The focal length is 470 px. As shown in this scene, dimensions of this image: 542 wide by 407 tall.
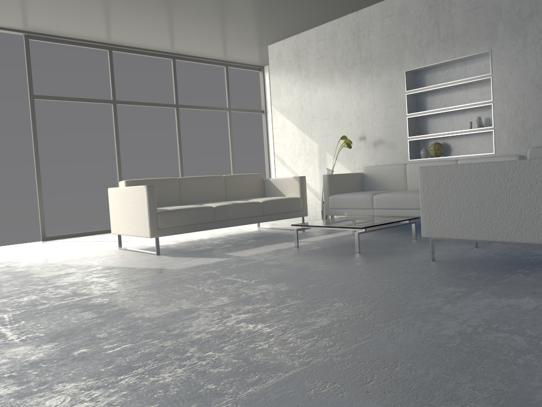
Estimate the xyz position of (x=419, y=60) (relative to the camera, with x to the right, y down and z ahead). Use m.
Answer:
(1.59, -1.53, 5.01)

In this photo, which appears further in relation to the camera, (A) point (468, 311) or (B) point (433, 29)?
(B) point (433, 29)

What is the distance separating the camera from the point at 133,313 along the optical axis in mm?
2143

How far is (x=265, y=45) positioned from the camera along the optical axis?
673cm

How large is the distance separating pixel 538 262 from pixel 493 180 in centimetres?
60

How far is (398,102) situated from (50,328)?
435cm

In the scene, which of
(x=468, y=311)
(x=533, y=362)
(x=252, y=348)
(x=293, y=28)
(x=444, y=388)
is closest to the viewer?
(x=444, y=388)

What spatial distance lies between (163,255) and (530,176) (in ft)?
8.97

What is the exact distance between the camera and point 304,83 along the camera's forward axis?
6.29m

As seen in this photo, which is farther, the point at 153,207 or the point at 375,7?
the point at 375,7

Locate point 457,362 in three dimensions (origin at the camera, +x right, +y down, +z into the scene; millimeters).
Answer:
(548, 468, 1382)

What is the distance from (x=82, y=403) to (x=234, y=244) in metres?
3.05

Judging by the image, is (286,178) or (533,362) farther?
(286,178)

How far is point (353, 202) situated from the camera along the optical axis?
15.6 ft

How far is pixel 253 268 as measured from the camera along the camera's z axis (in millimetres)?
3058

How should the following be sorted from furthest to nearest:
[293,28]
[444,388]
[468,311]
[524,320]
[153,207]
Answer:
[293,28]
[153,207]
[468,311]
[524,320]
[444,388]

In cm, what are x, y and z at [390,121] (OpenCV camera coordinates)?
(136, -93, 534)

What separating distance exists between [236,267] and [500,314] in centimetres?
173

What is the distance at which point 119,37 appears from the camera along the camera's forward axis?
598 centimetres

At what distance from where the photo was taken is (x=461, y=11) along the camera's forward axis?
4636mm

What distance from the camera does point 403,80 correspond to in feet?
17.0

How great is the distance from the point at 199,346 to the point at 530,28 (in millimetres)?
4150

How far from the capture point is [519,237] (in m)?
2.47
